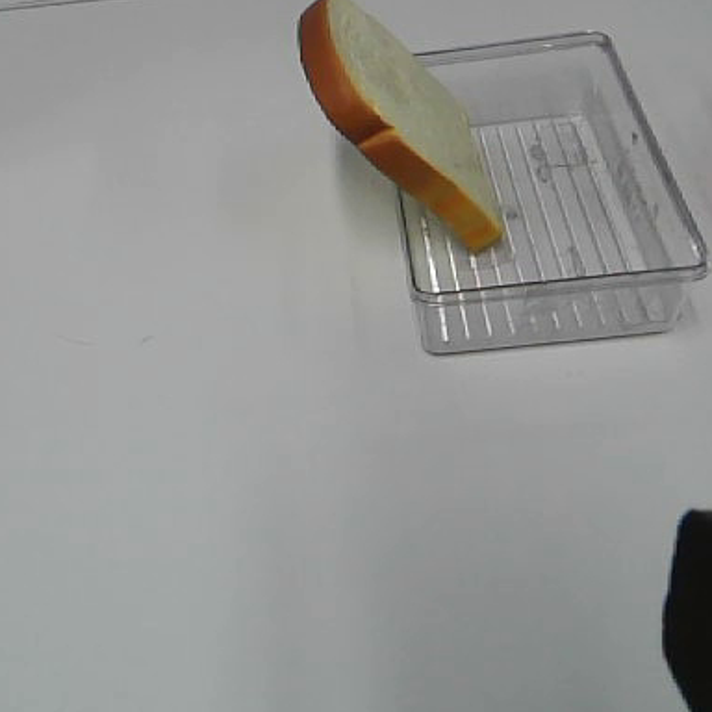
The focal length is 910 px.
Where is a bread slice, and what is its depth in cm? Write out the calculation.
Position in the image: (377, 93)
Edge pixels: (301, 18), (501, 219)
Apparent span = √((501 - 301)² + (219 - 18)²) = 284 px
True span ≈ 14.5 cm
Depth = focal length × true span / apparent span = 910 × 14.5 / 284 = 46.5 cm
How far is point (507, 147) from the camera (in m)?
0.54
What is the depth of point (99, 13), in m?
0.68
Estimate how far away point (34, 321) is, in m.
0.49
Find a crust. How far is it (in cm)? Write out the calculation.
Position in the image: (329, 78)
Edge pixels: (301, 18), (473, 250)
Apparent span = √((473 - 301)² + (250 - 18)²) = 289 px
True span ≈ 14.5 cm
Depth = focal length × true span / apparent span = 910 × 14.5 / 289 = 45.7 cm
